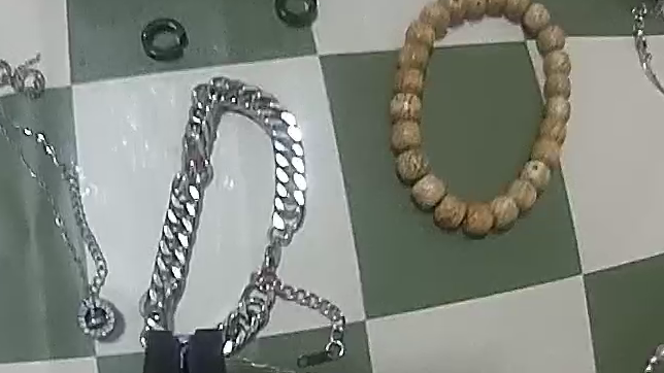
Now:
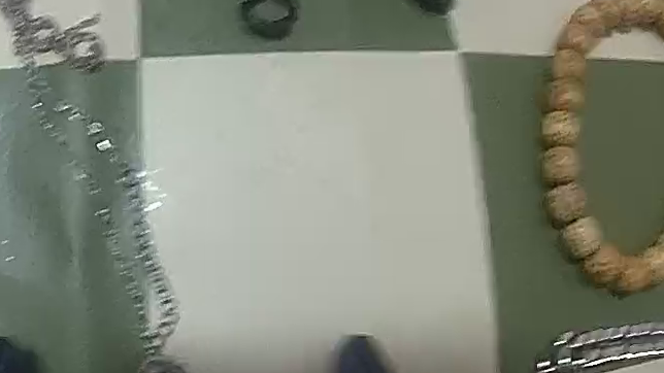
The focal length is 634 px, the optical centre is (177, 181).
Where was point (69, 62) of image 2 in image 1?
[20, 92]
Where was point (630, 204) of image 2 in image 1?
[484, 163]
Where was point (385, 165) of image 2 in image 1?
[258, 148]
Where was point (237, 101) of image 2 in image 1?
[143, 110]
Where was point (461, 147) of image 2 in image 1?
[321, 129]
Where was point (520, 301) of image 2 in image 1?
[378, 245]
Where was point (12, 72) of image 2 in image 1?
out of view
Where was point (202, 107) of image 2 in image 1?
[118, 117]
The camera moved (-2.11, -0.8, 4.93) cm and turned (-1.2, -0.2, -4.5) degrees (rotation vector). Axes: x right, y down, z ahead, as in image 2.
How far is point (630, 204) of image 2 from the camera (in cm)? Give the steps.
Same point in image 1: (484, 163)
Lens distortion: too large to triangulate
Depth ≈ 13.3 cm
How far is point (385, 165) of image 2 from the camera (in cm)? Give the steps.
Same point in image 1: (258, 148)
Lens distortion: too large to triangulate
Depth ≈ 13.6 cm
